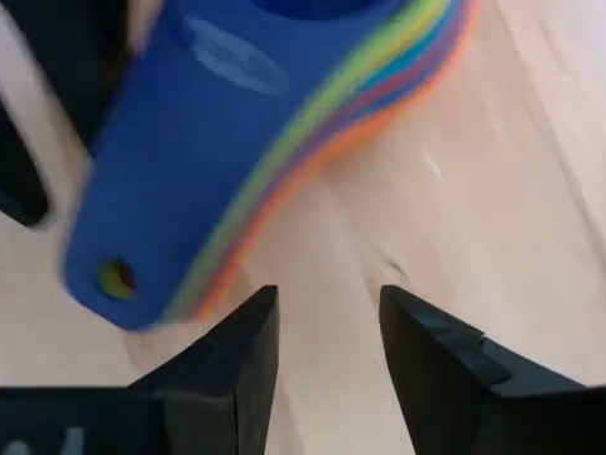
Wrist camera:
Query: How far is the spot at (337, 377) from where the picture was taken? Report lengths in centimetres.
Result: 15.5 centimetres
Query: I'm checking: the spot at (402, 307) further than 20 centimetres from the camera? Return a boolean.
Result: False
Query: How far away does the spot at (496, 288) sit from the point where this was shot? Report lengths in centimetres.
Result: 16.1 centimetres
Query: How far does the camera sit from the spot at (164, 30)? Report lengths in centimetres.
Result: 9.1 centimetres
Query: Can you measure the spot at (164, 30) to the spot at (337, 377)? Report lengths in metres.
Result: 0.127 metres
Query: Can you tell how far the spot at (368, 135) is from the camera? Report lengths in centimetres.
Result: 16.5 centimetres
